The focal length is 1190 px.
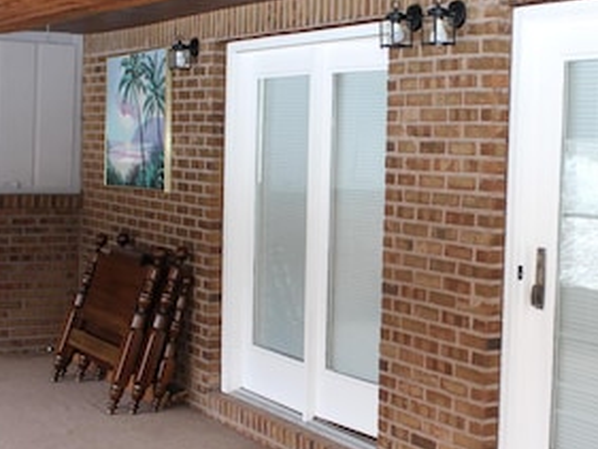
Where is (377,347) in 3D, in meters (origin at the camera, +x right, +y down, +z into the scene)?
(0.39, 0.61, 5.93)

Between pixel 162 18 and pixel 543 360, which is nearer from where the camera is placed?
pixel 543 360

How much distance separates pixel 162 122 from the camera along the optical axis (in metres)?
7.91

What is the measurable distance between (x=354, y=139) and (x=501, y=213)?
1465mm

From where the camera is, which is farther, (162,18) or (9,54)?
(9,54)

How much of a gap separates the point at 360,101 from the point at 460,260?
4.52 ft

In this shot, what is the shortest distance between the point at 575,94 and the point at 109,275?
13.7 feet

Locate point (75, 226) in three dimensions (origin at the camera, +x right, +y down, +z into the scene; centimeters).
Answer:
(-175, 2, 959)

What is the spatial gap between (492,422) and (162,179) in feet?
12.0

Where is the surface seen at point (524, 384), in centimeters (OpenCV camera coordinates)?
(92, 65, 483)

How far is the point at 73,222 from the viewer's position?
31.4 ft

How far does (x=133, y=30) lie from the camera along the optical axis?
839cm

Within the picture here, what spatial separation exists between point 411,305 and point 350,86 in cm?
139

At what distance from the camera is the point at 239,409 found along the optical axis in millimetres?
6893

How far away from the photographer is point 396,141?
5.43 meters

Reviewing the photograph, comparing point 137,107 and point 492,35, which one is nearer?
point 492,35

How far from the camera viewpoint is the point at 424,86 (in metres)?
5.23

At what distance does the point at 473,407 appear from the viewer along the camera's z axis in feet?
16.0

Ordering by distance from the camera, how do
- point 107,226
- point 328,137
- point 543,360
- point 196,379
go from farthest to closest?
1. point 107,226
2. point 196,379
3. point 328,137
4. point 543,360

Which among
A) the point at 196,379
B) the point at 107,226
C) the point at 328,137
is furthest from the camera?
the point at 107,226

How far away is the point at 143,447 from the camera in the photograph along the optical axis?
21.4ft

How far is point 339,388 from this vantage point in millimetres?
6224

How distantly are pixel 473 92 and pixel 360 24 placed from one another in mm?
1162
